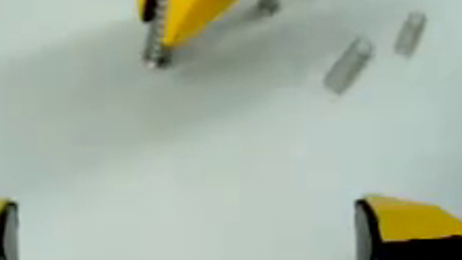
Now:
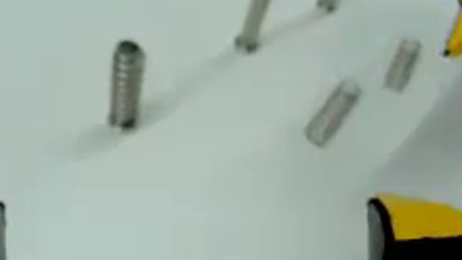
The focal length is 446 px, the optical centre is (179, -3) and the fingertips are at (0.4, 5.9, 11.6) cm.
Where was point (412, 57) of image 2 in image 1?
[419, 28]
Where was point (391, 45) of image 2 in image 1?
[400, 15]
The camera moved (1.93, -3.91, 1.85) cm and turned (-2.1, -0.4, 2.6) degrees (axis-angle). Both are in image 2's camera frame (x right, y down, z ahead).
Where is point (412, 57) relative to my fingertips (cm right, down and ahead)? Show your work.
Same point in image 1: (419, 28)
Lens distortion: too large to triangulate
Depth ≈ 29.6 cm
Right of the camera ≈ 17.3 cm
Down from the camera ≈ 4.5 cm
Offset = (right, down, depth) - fingertips = (17.3, 4.5, 29.6) - (0.4, 5.9, 11.6) = (16.9, -1.4, 18.0) cm
Would closing now pinch that exact spot? no
